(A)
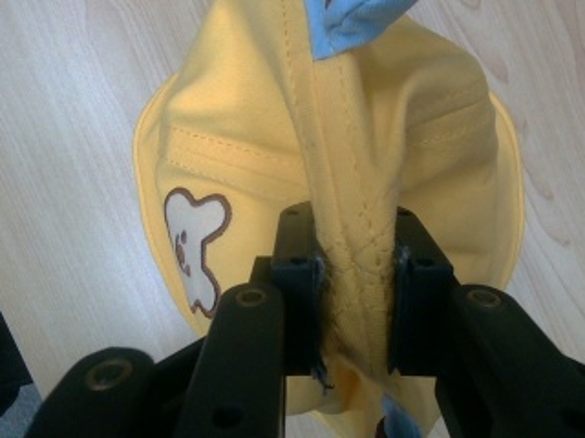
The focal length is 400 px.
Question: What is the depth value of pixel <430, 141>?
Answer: 11.1 centimetres

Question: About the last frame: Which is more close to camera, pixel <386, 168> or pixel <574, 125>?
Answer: pixel <386, 168>

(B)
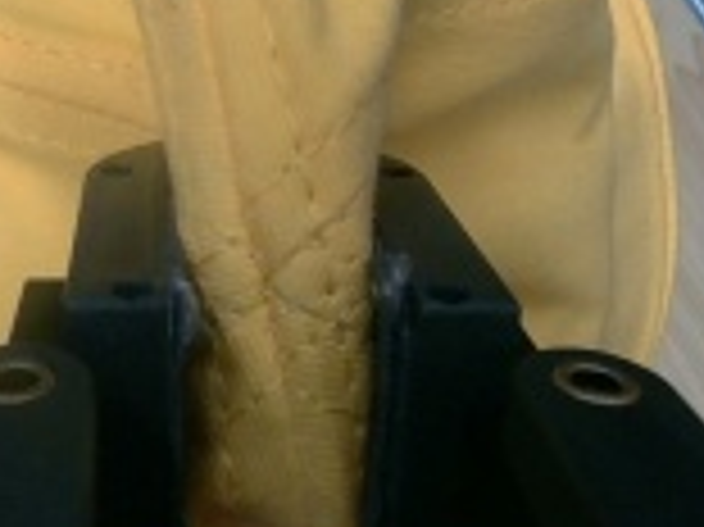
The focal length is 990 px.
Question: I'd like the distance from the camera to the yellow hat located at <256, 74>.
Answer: 8.1 centimetres

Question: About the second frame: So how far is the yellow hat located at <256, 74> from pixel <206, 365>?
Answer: 2.5 centimetres

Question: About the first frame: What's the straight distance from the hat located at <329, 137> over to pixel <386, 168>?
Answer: 1.4 centimetres

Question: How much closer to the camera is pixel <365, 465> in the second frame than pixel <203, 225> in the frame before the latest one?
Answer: 3.2 centimetres

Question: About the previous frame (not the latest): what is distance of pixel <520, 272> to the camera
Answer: 26.2 centimetres

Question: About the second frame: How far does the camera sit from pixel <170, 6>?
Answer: 7.9 centimetres

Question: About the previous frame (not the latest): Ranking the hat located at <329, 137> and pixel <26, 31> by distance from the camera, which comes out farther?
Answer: pixel <26, 31>

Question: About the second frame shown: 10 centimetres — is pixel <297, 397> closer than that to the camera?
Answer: yes

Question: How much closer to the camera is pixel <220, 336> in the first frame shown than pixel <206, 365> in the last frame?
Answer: 2.4 centimetres

